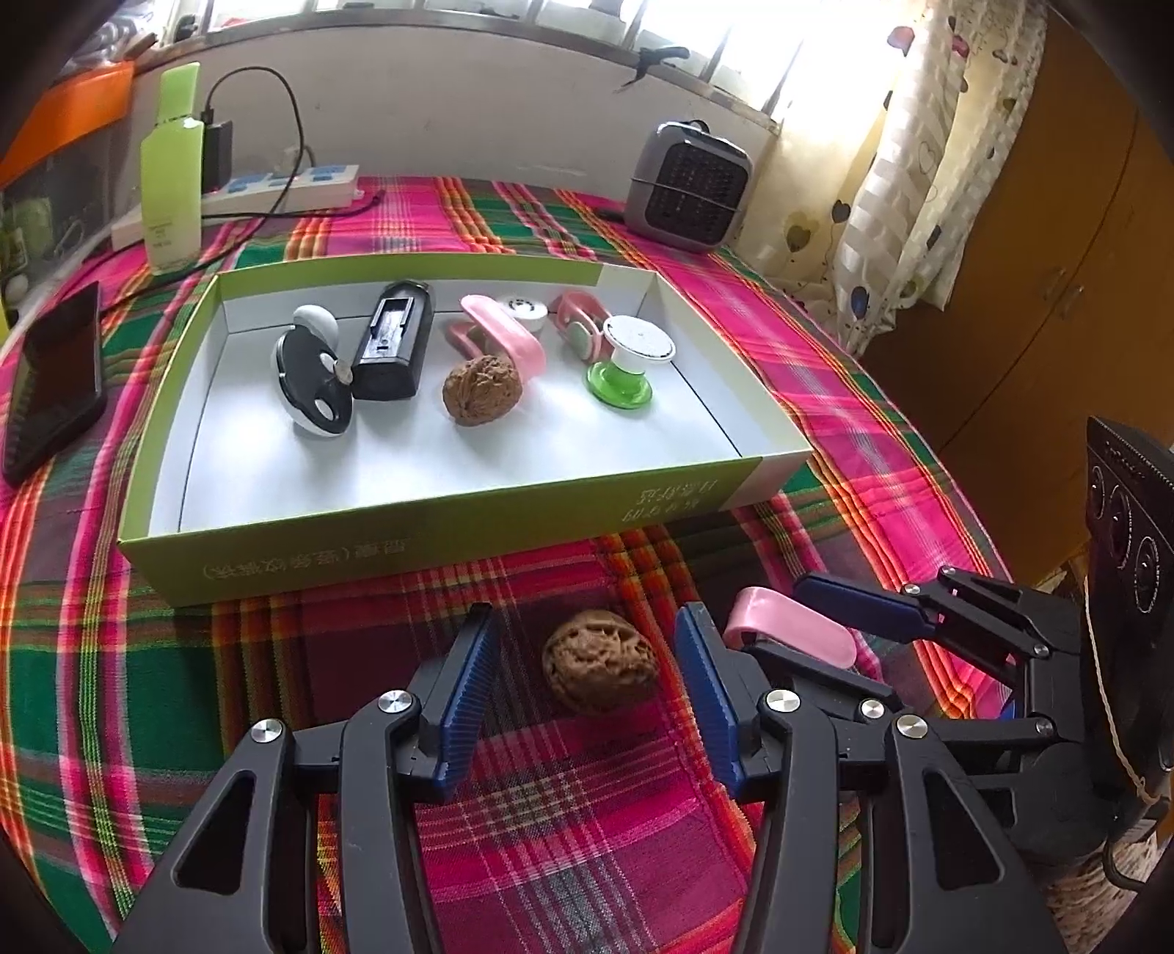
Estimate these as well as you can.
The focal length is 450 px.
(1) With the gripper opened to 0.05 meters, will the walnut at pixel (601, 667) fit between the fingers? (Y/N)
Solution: Y
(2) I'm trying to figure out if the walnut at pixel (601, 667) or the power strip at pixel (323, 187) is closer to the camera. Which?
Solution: the walnut
